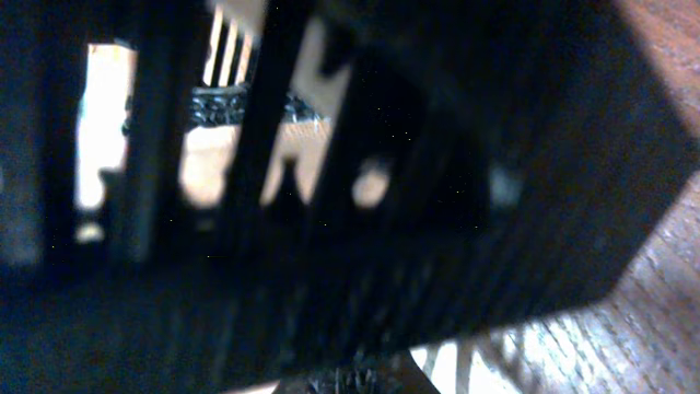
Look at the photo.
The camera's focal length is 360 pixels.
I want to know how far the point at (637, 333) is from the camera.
Looks like 66 mm.
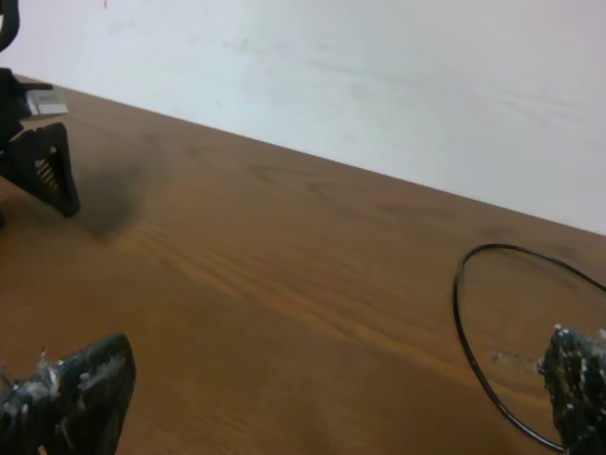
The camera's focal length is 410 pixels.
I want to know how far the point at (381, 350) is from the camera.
Looks like 325 mm.
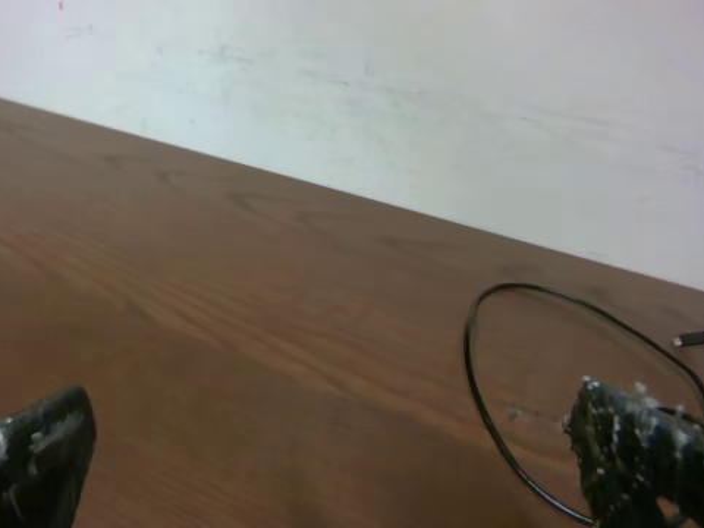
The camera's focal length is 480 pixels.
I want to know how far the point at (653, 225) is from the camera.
Looks like 538 mm.
